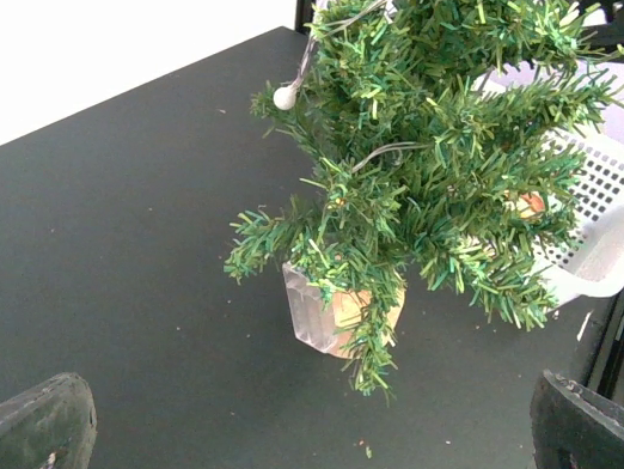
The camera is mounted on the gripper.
the spot at pixel (434, 273) z distance from camera (metres)	0.267
the spot at pixel (450, 160) z distance from camera (metres)	0.233
the spot at pixel (531, 34) z distance from camera (metres)	0.211
the spot at pixel (144, 387) z distance from camera (metres)	0.406
the spot at pixel (439, 61) z distance from camera (metres)	0.256
the spot at pixel (167, 266) z distance from camera (metres)	0.500
the spot at pixel (392, 92) distance to camera (metres)	0.259
Euclidean the spot at pixel (392, 92)–the spot at pixel (531, 34) (metres)	0.074
